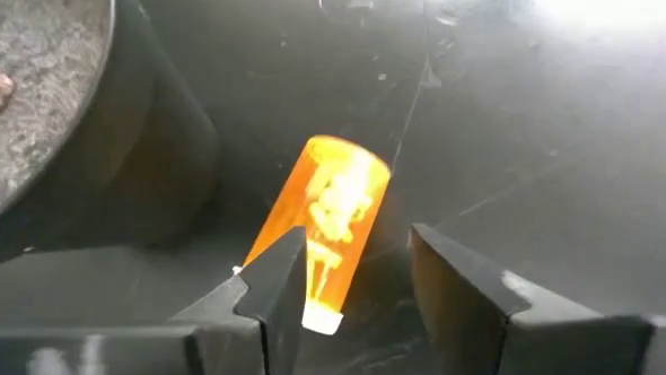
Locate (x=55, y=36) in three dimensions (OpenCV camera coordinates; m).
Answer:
(-0.096, -0.052, 0.124)

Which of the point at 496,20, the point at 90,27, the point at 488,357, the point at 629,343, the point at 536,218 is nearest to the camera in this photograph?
the point at 629,343

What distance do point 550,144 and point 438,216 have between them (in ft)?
0.191

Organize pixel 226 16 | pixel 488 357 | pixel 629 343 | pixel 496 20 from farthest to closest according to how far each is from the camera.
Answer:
1. pixel 226 16
2. pixel 496 20
3. pixel 488 357
4. pixel 629 343

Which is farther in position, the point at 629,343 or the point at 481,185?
the point at 481,185

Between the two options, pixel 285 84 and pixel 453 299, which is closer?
pixel 453 299

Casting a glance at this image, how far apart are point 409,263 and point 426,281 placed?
7.0 cm

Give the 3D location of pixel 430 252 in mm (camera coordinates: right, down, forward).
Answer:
(23, 15, 87)

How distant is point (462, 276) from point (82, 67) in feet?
0.416

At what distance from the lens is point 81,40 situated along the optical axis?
12.0cm

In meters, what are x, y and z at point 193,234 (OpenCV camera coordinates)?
(-0.072, 0.024, 0.187)

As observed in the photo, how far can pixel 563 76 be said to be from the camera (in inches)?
6.68

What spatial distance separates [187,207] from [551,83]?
0.182 metres

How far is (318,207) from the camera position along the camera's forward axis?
137mm

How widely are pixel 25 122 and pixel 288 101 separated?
11.8cm

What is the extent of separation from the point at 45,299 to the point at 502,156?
24.4 centimetres

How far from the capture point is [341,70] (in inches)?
7.89

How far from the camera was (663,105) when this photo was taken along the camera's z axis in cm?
15.4

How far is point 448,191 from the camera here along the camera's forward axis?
0.164m

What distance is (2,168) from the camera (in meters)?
0.107

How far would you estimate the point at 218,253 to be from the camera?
0.588ft

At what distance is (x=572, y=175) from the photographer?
15.3cm
